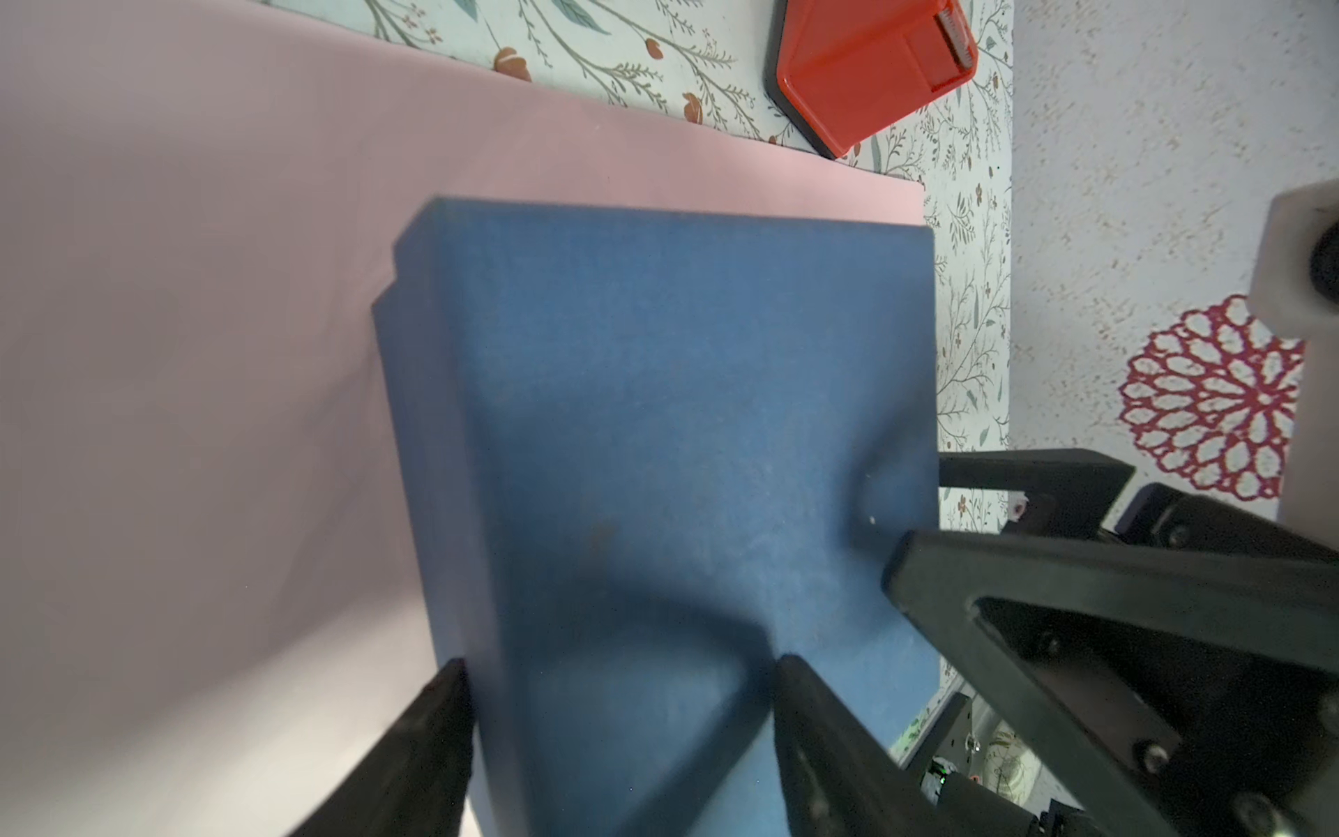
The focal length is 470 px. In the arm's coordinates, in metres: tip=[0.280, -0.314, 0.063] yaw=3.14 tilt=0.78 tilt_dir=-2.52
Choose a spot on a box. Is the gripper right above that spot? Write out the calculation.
Box: at (653, 434)
Going straight down, the gripper lands at: (626, 685)
Offset right in the image ≈ -0.008 m, ignoring height (the point only appears right of the landing spot because of the viewpoint)
Offset up in the image ≈ 0.049 m
Image right, in the arm's axes = (cos(yaw), sin(yaw)) = (cos(3.14), sin(3.14)) = (-1.000, 0.002)
Image up, in the arm's axes = (-sin(yaw), cos(yaw)) = (-0.002, -1.000)
Move = offset right × image right + offset up × image up = -0.008 × (-1.000, 0.002) + 0.049 × (-0.002, -1.000) = (0.008, -0.049) m
Goal = tip + move = (0.280, -0.314) + (0.008, -0.049) = (0.288, -0.363) m
Distance to move = √(0.008² + (-0.049)²) = 0.050 m
Lined up (within 0.02 m)? 0.050 ≥ 0.02, so no
